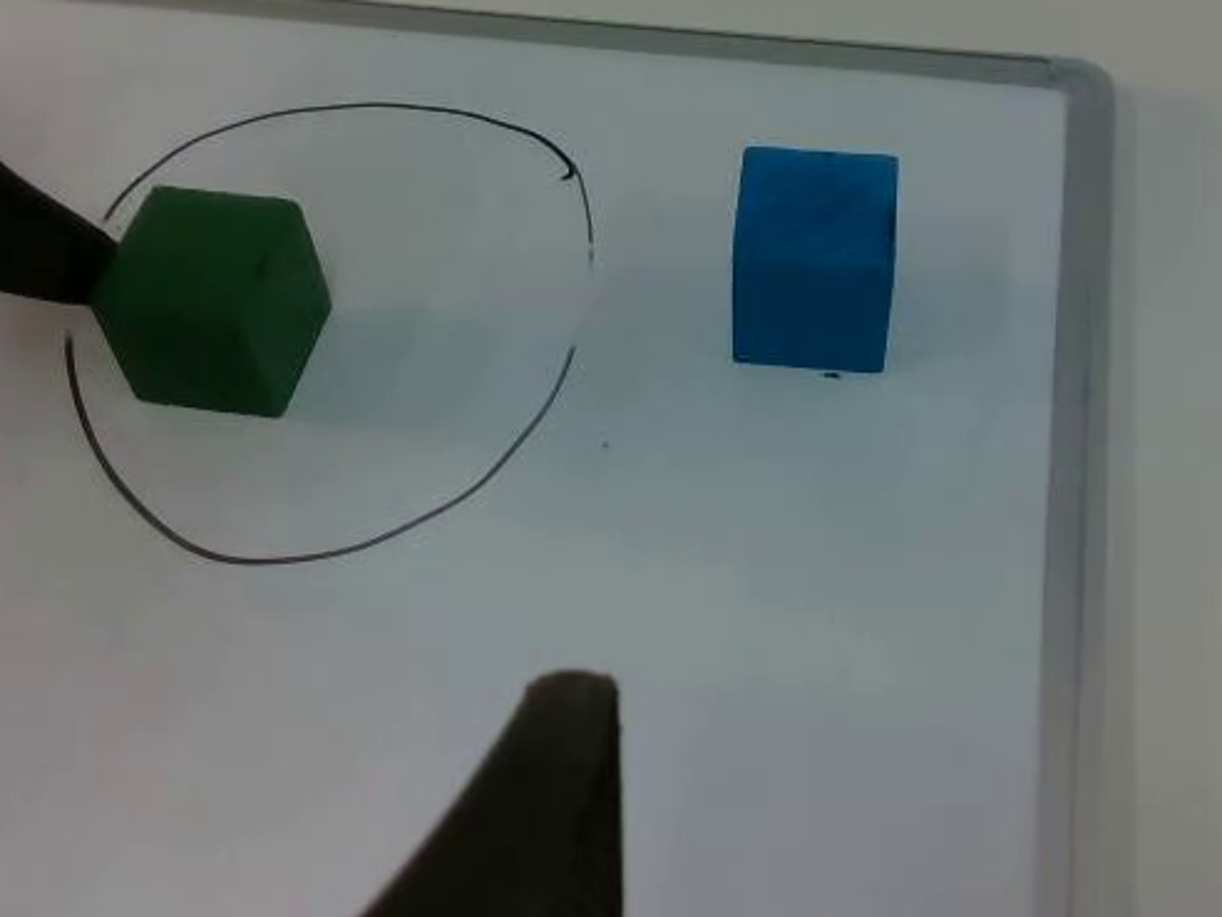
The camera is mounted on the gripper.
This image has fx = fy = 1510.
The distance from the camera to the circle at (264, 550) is 0.446 meters.
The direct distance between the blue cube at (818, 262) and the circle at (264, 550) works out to 0.183 meters.
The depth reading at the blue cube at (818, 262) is 0.443 meters.
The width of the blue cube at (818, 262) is 0.048 meters.
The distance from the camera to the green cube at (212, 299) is 0.443 meters.
